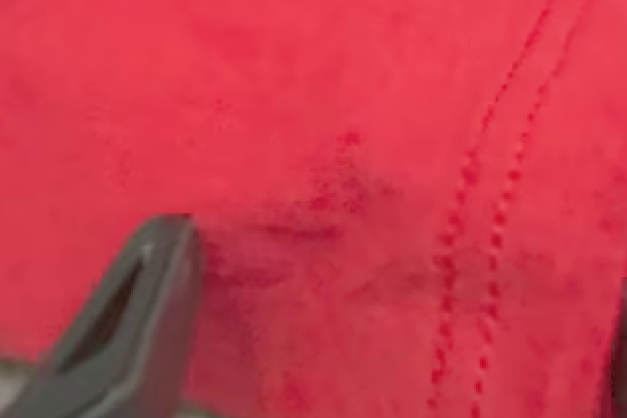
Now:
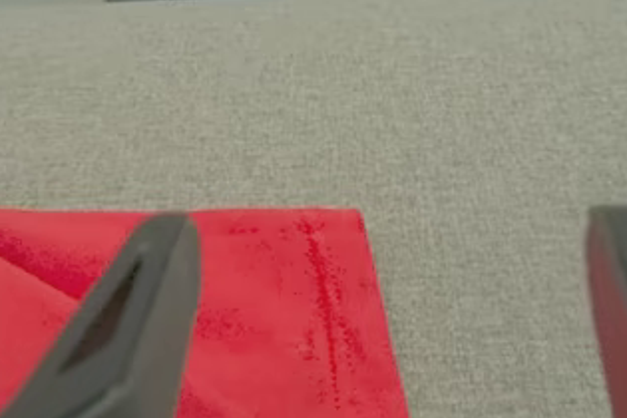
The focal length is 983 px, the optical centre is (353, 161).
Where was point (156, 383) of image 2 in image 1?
on the gripper
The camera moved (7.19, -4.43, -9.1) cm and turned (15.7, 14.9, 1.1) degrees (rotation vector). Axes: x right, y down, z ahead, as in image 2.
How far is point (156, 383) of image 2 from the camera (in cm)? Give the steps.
In image 1: it moves with the camera, so can't triangulate
Estimated depth ≈ 9.1 cm
